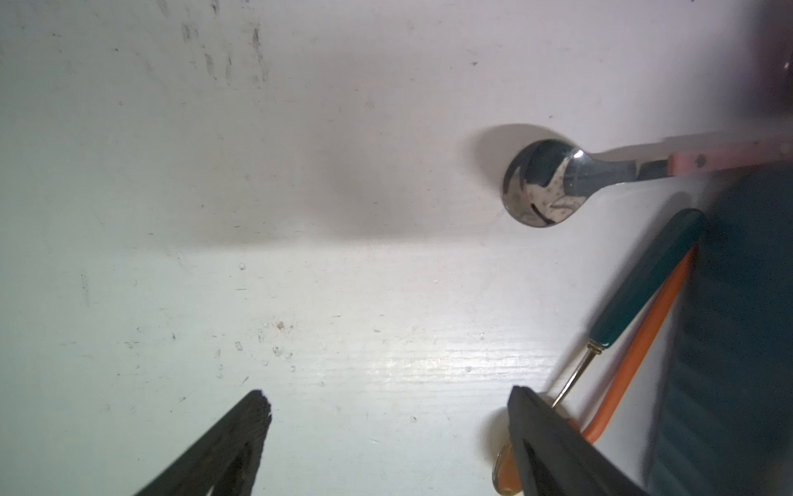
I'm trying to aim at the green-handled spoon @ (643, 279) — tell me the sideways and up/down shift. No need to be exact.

0.14 metres to the right / 0.00 metres up

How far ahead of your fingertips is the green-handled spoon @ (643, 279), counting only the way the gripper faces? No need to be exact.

0.06 metres

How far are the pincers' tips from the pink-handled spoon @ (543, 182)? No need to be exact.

0.11 metres

